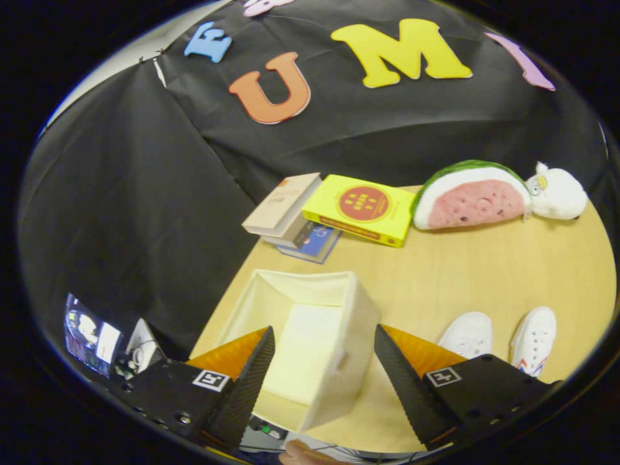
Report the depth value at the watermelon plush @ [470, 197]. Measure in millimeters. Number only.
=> 331
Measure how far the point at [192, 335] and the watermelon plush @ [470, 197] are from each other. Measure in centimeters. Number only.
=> 127.1
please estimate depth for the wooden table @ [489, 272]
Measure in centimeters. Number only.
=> 28.3
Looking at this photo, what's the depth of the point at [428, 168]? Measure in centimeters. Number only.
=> 61.4
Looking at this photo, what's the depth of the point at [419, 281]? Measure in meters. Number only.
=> 0.362
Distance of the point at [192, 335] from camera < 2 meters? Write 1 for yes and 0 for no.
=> 1
